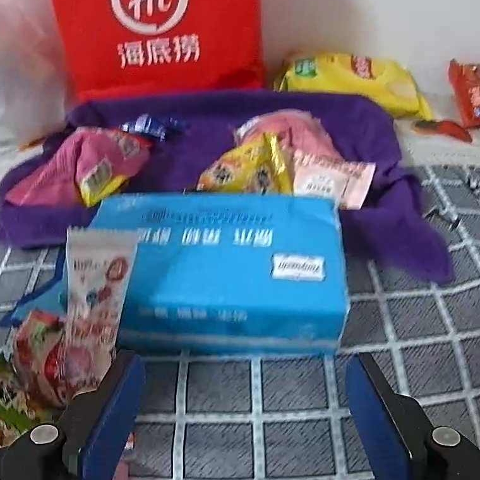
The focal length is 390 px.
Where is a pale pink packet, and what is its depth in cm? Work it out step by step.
Position in the image: (333, 177)
Edge pixels: (293, 175), (369, 187)
Size in pixels = √((369 - 293)² + (187 - 175)²) = 77 px
True size ≈ 6.0 cm
Depth = focal length × true size / size in pixels = 390 × 6.0 / 77 = 30.4 cm
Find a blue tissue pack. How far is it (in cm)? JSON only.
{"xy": [238, 265], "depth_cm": 19.8}
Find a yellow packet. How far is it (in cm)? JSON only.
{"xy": [244, 170], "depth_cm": 27.1}
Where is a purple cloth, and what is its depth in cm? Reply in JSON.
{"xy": [371, 126], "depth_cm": 35.1}
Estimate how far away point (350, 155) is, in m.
0.346
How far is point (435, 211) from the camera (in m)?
0.300
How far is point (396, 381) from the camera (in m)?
0.207
